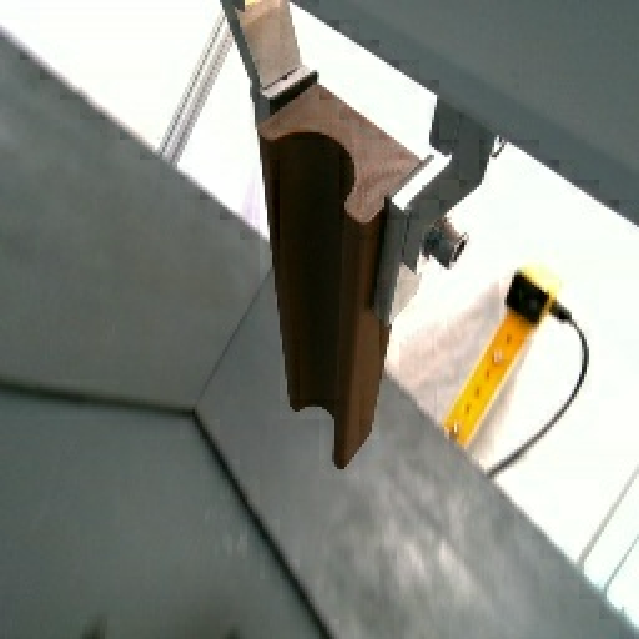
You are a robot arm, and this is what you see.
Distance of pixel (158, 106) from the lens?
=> About 88 cm
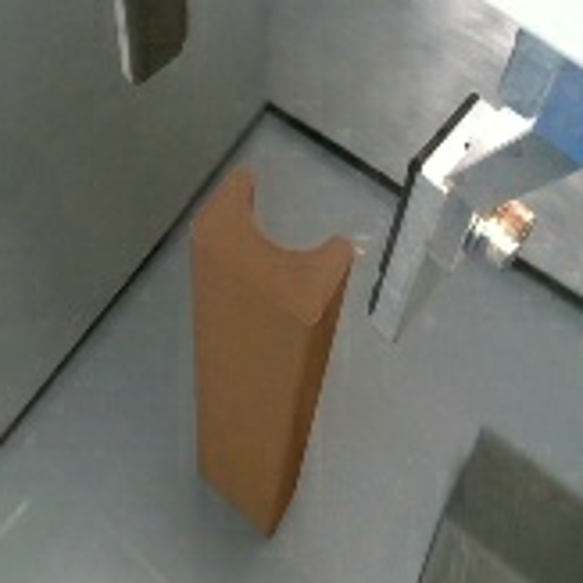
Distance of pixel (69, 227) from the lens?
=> About 31 cm
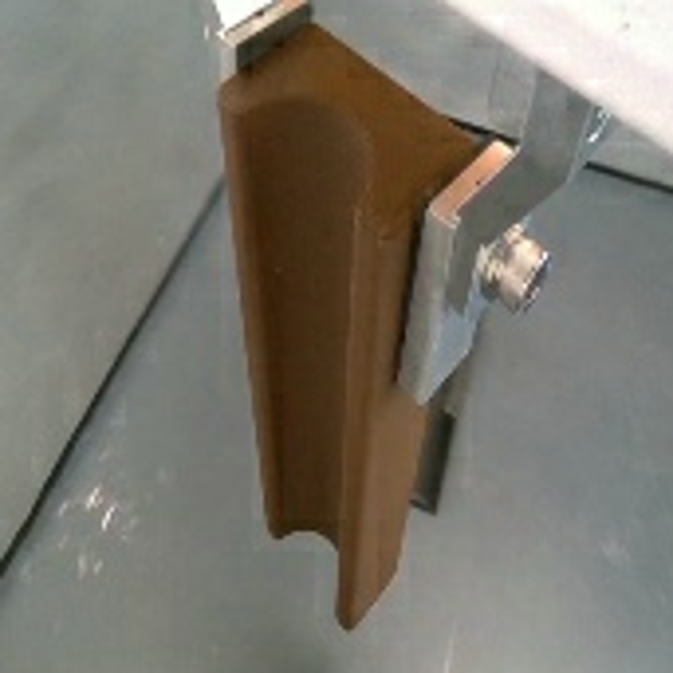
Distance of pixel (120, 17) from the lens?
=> About 48 cm
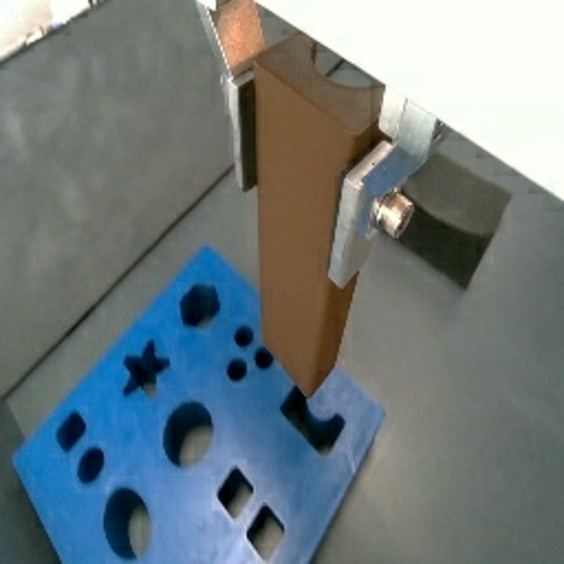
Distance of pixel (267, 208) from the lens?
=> About 16 cm
